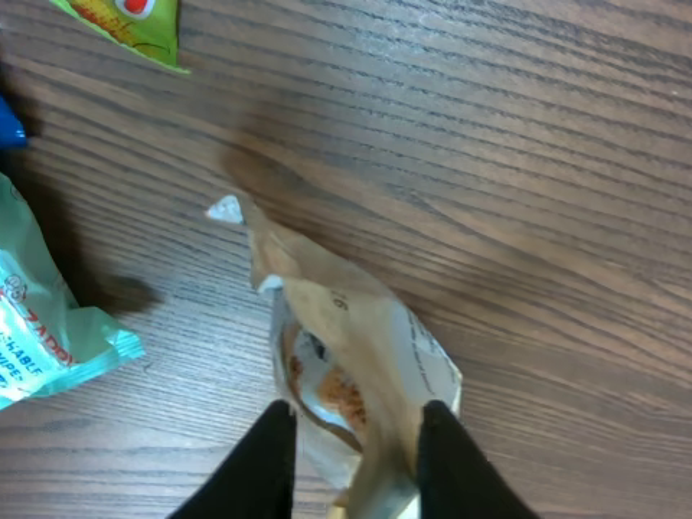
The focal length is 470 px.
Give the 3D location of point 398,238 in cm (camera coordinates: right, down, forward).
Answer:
(2.4, -1.0, 21.8)

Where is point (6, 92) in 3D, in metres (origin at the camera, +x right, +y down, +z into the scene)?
(-0.128, -0.063, 0.177)

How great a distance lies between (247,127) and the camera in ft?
0.63

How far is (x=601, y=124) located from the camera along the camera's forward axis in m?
0.21

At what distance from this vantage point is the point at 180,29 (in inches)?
6.87

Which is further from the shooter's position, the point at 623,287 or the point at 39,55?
the point at 623,287

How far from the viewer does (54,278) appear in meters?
0.18

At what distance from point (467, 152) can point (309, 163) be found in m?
0.07

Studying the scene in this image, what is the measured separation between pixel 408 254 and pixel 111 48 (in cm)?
14.8

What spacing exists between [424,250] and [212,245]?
0.10 metres

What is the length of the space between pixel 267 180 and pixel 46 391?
0.13 meters

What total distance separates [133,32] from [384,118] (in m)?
0.10

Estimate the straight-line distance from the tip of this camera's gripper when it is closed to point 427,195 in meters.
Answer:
0.14

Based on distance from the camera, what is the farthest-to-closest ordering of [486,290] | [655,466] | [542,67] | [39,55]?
[655,466] > [486,290] > [542,67] > [39,55]

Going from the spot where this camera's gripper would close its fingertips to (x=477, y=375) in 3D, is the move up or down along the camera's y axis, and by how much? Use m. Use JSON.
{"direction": "down", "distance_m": 0.030}

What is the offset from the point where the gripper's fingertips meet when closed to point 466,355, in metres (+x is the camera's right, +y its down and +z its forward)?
(0.064, 0.017, 0.155)

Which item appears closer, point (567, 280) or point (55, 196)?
point (55, 196)

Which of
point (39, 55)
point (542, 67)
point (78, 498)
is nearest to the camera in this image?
point (39, 55)

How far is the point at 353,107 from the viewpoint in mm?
192

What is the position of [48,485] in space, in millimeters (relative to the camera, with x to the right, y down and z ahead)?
(-163, 123, 255)

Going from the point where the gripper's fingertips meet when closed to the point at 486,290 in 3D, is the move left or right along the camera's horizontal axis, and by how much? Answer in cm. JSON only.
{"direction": "right", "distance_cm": 7.0}

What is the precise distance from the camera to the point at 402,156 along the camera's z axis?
0.20 meters

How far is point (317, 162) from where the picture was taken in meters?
0.20

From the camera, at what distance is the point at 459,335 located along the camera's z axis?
0.24 meters

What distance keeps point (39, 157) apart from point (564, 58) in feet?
0.71

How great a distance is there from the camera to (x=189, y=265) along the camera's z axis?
213mm

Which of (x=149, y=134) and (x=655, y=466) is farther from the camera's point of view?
(x=655, y=466)
